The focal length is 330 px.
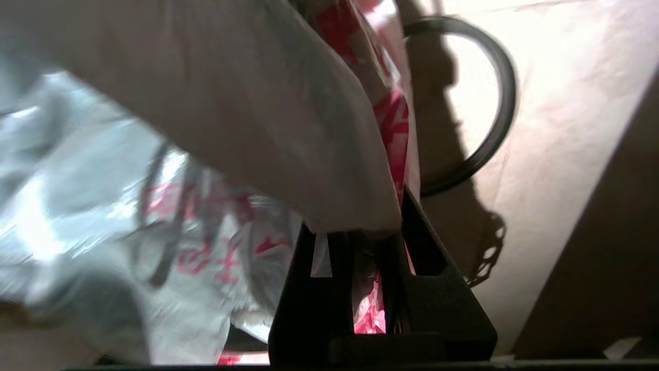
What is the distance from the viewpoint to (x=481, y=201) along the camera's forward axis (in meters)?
0.556

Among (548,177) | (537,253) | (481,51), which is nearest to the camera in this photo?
(481,51)

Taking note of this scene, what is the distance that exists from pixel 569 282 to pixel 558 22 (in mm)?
585

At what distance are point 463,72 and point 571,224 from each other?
0.414 metres

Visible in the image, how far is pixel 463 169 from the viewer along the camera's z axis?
1.661 ft

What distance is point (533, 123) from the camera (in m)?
0.468

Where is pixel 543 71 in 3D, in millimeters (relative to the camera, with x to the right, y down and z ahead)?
(277, -144, 422)

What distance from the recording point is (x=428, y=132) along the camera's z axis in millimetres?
464

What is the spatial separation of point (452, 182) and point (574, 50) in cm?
22.6

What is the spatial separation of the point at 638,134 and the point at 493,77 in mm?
278

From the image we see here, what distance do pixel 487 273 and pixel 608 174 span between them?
28.1 cm

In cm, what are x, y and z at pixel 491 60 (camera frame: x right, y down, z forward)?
(20.1, -15.3, 40.5)

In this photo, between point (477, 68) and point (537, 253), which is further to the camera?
point (537, 253)

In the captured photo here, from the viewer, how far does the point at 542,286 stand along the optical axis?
0.718m

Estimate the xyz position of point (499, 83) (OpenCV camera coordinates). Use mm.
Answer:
(221, -130, 426)

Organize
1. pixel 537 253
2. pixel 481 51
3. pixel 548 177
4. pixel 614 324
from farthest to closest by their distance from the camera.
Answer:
pixel 614 324 → pixel 537 253 → pixel 548 177 → pixel 481 51

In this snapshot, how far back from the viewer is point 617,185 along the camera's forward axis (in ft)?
1.835

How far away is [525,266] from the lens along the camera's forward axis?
26.63 inches

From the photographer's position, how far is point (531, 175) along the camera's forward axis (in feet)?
1.738

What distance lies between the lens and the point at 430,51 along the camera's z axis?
0.394 meters

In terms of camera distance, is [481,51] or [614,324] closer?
[481,51]

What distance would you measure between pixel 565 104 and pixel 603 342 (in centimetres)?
70.6

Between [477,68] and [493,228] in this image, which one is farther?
[493,228]
